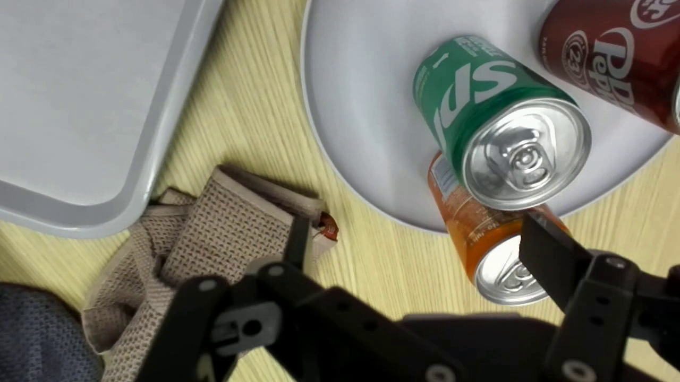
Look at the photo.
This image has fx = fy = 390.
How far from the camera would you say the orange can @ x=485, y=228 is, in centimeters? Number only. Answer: 20.2
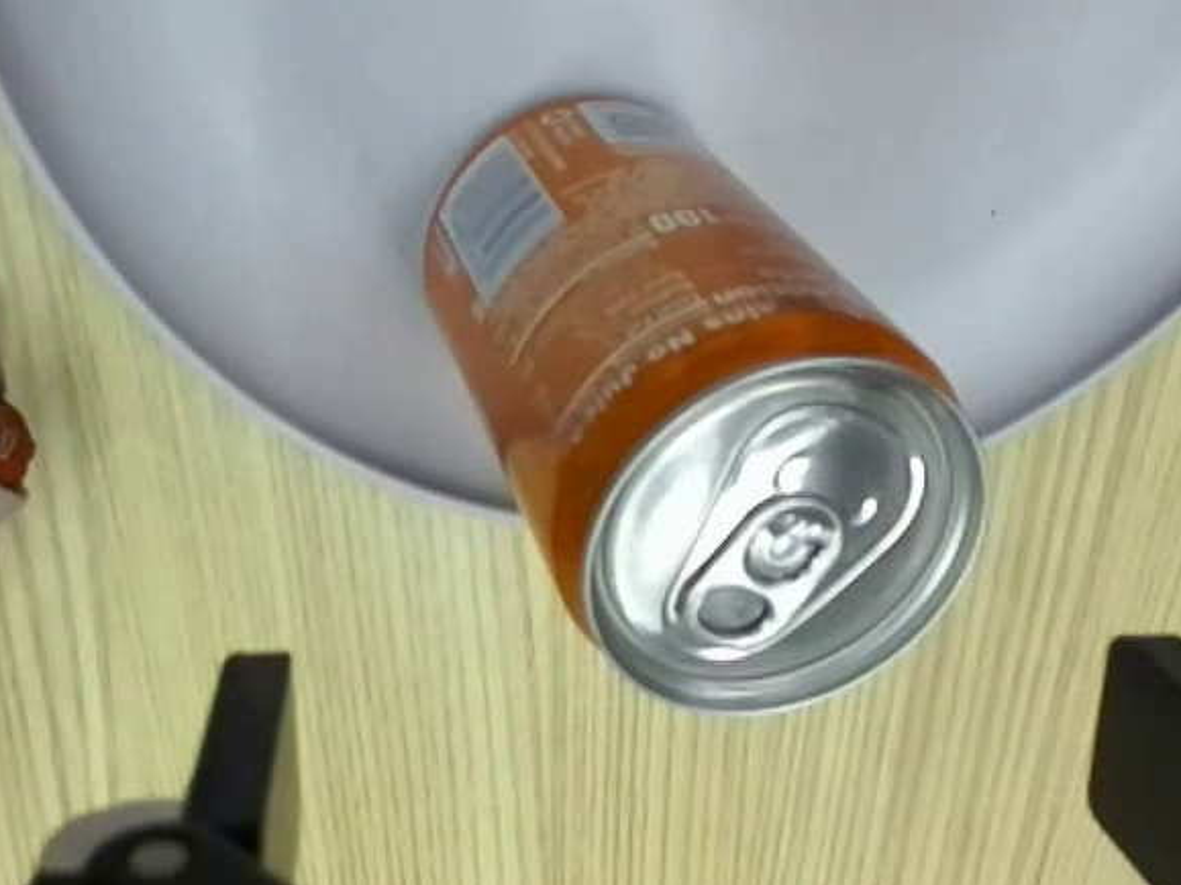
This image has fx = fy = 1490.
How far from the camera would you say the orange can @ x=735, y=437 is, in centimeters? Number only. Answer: 18.0
